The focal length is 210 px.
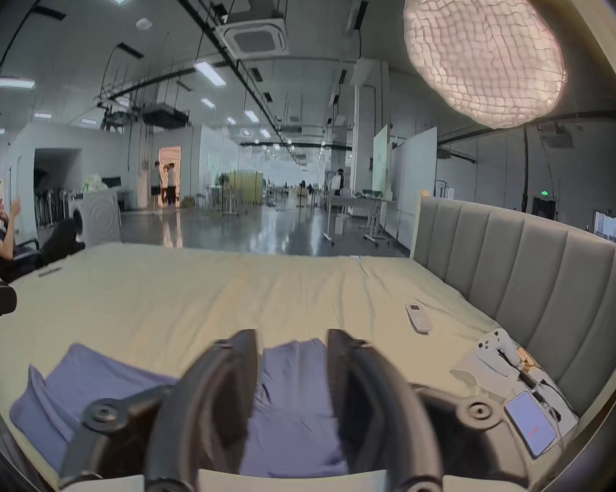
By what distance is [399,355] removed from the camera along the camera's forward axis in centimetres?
41.4

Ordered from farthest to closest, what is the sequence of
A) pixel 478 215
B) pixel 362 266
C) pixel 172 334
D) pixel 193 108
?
pixel 193 108 → pixel 362 266 → pixel 478 215 → pixel 172 334

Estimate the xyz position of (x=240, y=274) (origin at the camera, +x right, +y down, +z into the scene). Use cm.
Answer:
(-25.8, 11.3, 78.3)

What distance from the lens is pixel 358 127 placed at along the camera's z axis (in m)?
5.240

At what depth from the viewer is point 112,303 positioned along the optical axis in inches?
17.69

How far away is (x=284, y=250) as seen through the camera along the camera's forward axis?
2862 mm

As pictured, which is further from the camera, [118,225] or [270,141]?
[270,141]

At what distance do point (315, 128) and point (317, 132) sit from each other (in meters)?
0.139

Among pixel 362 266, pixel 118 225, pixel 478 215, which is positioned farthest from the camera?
pixel 118 225

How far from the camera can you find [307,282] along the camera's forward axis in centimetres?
76.8

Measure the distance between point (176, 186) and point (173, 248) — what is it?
671.5 centimetres

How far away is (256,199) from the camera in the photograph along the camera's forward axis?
6.625 m

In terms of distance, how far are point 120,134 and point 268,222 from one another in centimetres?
629.6

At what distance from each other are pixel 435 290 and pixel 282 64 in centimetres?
705.5

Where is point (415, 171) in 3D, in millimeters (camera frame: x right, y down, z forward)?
(1631, -1112, 2813)

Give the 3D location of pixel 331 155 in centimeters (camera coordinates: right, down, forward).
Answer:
(81.9, -301.0, 663.3)

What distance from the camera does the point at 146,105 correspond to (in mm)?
4543

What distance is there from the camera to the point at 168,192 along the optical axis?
608.8 cm

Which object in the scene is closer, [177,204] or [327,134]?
[177,204]

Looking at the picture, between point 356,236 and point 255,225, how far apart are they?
206.2cm

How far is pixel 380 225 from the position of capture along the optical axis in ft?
14.376

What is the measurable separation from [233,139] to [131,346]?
8.178 metres

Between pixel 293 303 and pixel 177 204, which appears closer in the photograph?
pixel 293 303
